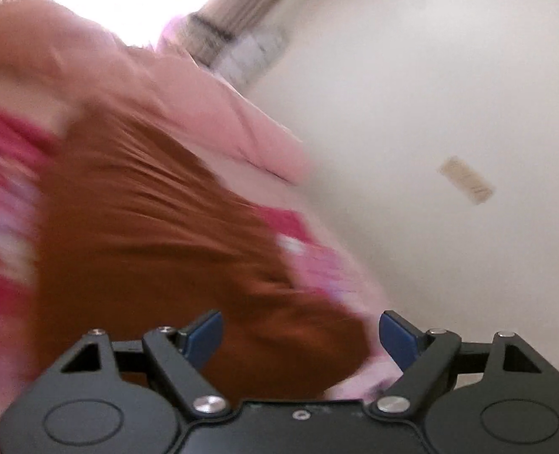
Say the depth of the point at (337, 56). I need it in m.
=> 1.72
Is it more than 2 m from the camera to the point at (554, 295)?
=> No
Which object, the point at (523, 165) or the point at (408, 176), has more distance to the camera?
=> point at (408, 176)
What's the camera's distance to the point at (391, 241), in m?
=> 1.29
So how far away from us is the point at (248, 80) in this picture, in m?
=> 2.14
